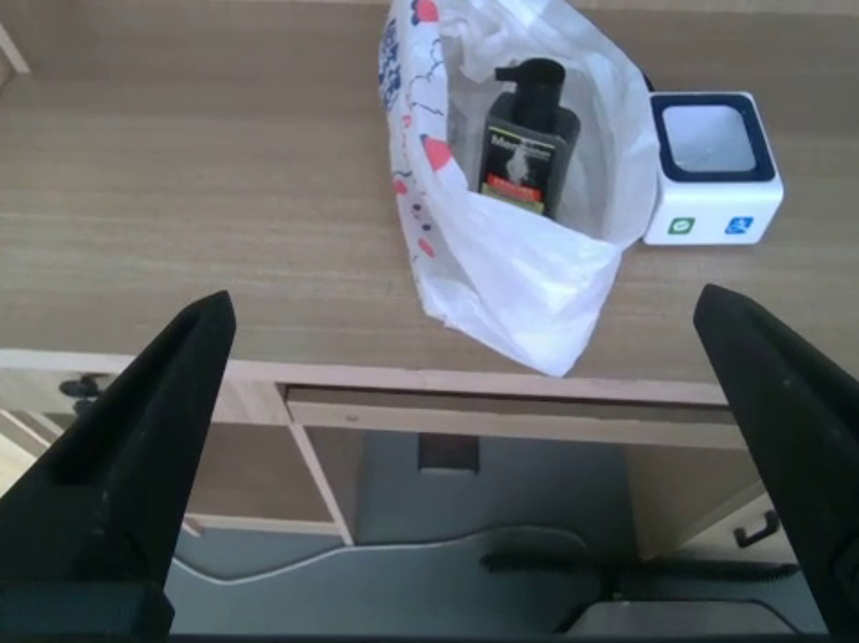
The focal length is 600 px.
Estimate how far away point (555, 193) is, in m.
0.425
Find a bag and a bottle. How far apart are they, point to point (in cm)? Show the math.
Bag: at (512, 269), depth: about 33.5 cm
Bottle: at (533, 126), depth: about 38.8 cm
Offset across the image: about 10.2 cm
Depth offset = 38.8 - 33.5 = 5.3 cm
Total distance = sqrt(offset across the image^2 + depth offset^2) = sqrt(10.2^2 + 5.3^2) = 11.5 cm
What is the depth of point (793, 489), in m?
0.095
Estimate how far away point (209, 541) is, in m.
1.000
